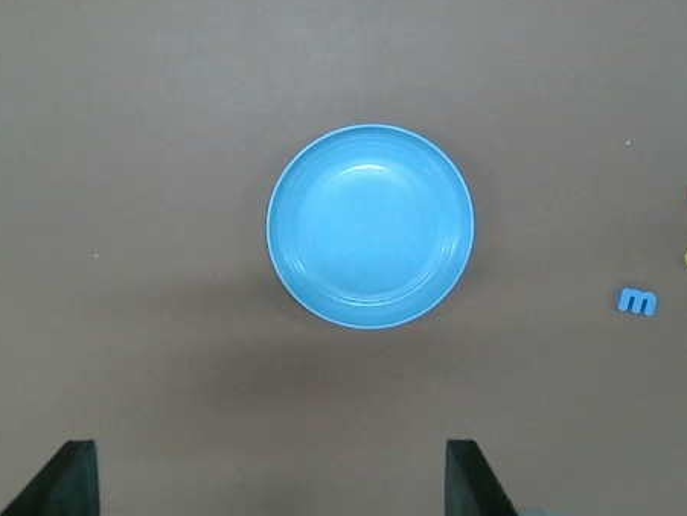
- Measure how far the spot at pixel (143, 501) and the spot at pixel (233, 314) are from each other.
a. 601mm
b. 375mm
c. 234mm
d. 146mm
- c.
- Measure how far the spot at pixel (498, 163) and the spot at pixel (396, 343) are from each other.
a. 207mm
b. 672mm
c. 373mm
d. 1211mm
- a.
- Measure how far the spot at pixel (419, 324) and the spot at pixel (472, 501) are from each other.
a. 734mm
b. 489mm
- b.
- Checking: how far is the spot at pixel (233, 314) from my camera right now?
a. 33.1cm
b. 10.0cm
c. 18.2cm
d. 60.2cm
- d.
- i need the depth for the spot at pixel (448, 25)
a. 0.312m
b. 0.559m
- b.
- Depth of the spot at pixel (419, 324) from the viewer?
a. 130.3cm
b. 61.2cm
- b.
